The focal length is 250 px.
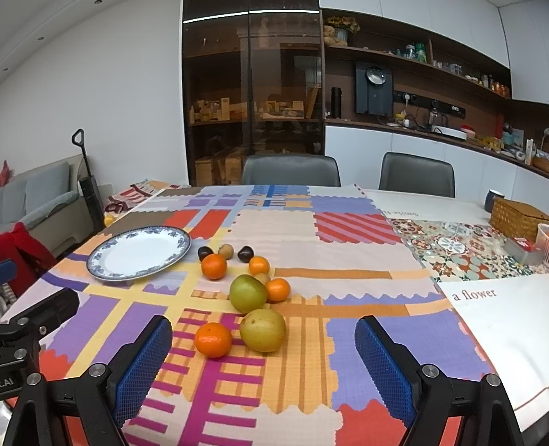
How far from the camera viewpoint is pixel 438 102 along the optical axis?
1.47 metres

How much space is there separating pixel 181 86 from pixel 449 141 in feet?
5.44

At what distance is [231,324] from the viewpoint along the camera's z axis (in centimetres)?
29.1

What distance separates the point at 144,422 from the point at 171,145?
75.70 inches

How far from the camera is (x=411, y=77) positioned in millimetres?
1461

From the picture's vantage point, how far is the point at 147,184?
1752 mm

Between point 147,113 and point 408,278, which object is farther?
point 147,113

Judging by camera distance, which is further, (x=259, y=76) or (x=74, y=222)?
(x=74, y=222)

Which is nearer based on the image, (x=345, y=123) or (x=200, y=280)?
(x=200, y=280)

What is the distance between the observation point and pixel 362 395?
0.19 metres

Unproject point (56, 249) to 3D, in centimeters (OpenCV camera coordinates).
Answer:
(-179.6, 16.8, 150.8)

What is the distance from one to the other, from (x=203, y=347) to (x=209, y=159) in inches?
59.65

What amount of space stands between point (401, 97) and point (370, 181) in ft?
2.57

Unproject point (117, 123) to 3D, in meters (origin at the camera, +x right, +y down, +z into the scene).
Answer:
(-1.280, -0.863, 1.694)

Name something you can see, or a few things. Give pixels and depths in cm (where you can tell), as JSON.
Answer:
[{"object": "greener pear", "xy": [247, 292], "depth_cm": 29.1}, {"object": "larger mandarin", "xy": [214, 266], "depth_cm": 36.5}, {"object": "tabletop", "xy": [505, 332]}, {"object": "blue-rimmed white plate", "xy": [138, 258], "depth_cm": 42.8}, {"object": "wicker basket", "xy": [515, 215]}, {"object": "yellow-green pear", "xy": [263, 329], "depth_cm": 23.4}]

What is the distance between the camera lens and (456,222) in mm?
626

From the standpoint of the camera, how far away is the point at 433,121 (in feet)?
4.87

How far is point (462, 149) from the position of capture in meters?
1.23
